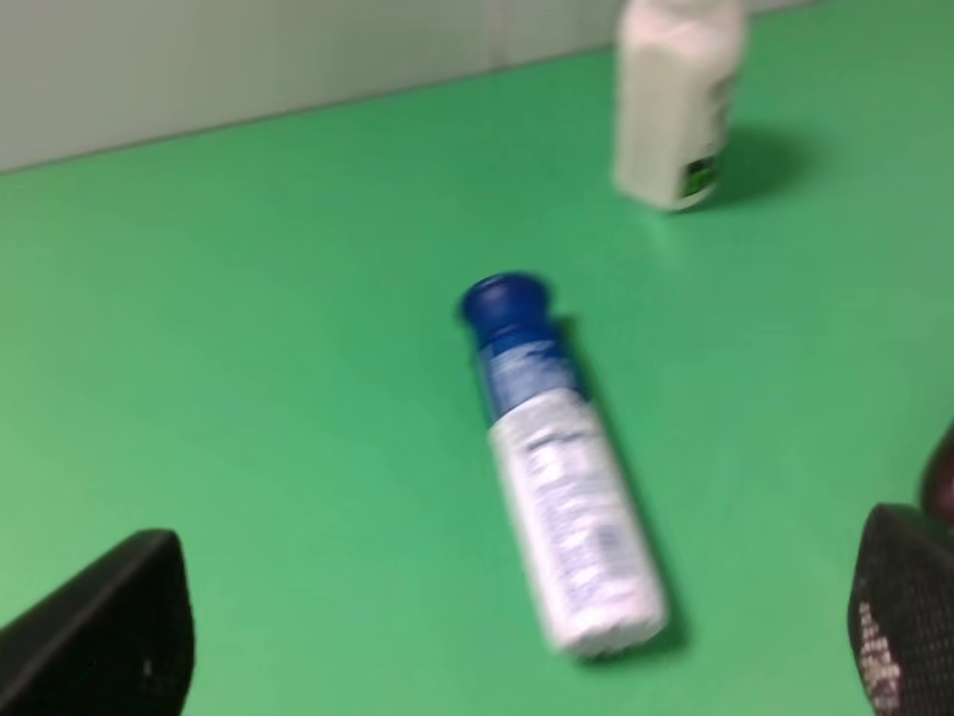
Q1. Let's figure out how wide the bottle at pixel (591, 570) is. [mm]
A1. 47 millimeters or so.

Q2. How long is the bottle at pixel (591, 570) in reality? [mm]
A2. I'd guess 174 millimeters.

Q3. Depth of the bottle at pixel (591, 570) from the viewer? [mm]
A3. The bottle at pixel (591, 570) sits about 329 millimeters away.

